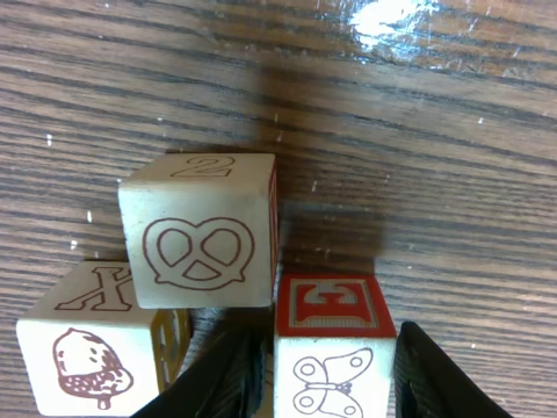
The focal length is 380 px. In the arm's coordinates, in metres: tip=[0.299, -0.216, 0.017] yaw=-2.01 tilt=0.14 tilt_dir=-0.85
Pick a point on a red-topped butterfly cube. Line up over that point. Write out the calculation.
Red-topped butterfly cube: at (333, 354)
Going straight down, the gripper lands at: (313, 343)
Offset right in the image ≈ 0.004 m
Offset up in the image ≈ 0.002 m
Image right, in the arm's axes = (cos(yaw), sin(yaw)) = (cos(-2.01), sin(-2.01)) = (-0.425, -0.905)
Image up, in the arm's axes = (-sin(yaw), cos(yaw)) = (0.905, -0.425)
Move = offset right × image right + offset up × image up = 0.004 × (-0.425, -0.905) + 0.002 × (0.905, -0.425) = (0.000, -0.004) m
Goal = tip + move = (0.299, -0.216) + (0.000, -0.004) = (0.299, -0.220) m
Length of the move = √(0.000² + (-0.004)²) = 0.004 m
Lined up to begin with (within 0.02 m)? 0.004 < 0.02, so yes
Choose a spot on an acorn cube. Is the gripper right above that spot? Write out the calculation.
Acorn cube: at (89, 347)
Going straight down, the gripper lands at: (313, 343)
Offset right in the image ≈ -0.053 m
Offset up in the image ≈ 0.004 m
Image right, in the arm's axes = (cos(yaw), sin(yaw)) = (cos(-2.01), sin(-2.01)) = (-0.425, -0.905)
Image up, in the arm's axes = (-sin(yaw), cos(yaw)) = (0.905, -0.425)
Move = offset right × image right + offset up × image up = -0.053 × (-0.425, -0.905) + 0.004 × (0.905, -0.425) = (0.026, 0.046) m
Goal = tip + move = (0.299, -0.216) + (0.026, 0.046) = (0.325, -0.170) m
Length of the move = √(0.026² + 0.046²) = 0.053 m
Lined up (within 0.02 m)? 0.053 ≥ 0.02, so no
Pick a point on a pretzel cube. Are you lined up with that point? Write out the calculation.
Pretzel cube: at (200, 232)
Going straight down, the gripper lands at: (313, 343)
Offset right in the image ≈ -0.024 m
Offset up in the image ≈ 0.033 m
Image right, in the arm's axes = (cos(yaw), sin(yaw)) = (cos(-2.01), sin(-2.01)) = (-0.425, -0.905)
Image up, in the arm's axes = (-sin(yaw), cos(yaw)) = (0.905, -0.425)
Move = offset right × image right + offset up × image up = -0.024 × (-0.425, -0.905) + 0.033 × (0.905, -0.425) = (0.040, 0.008) m
Goal = tip + move = (0.299, -0.216) + (0.040, 0.008) = (0.339, -0.208) m
Length of the move = √(0.040² + 0.008²) = 0.041 m
Lined up (within 0.02 m)? 0.041 ≥ 0.02, so no
